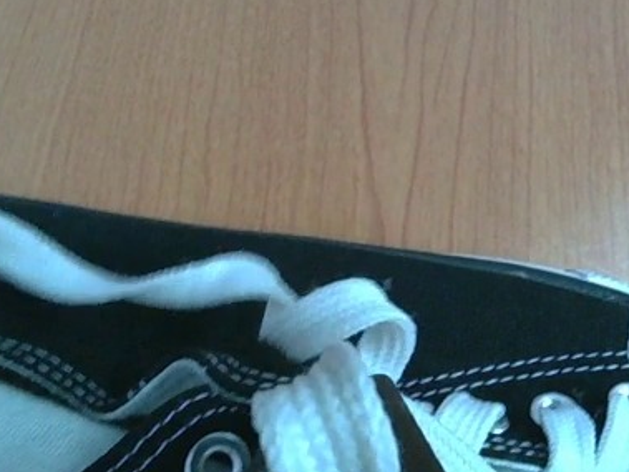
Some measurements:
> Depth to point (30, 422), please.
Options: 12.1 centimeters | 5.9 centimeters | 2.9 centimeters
12.1 centimeters
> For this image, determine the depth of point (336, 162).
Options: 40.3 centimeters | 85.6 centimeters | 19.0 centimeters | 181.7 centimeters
19.0 centimeters
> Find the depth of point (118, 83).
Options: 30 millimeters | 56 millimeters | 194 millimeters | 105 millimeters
194 millimeters
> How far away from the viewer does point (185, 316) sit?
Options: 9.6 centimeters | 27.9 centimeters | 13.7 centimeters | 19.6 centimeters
13.7 centimeters
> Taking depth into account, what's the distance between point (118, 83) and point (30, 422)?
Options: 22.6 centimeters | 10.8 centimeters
10.8 centimeters
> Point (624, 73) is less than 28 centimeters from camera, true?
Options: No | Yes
Yes
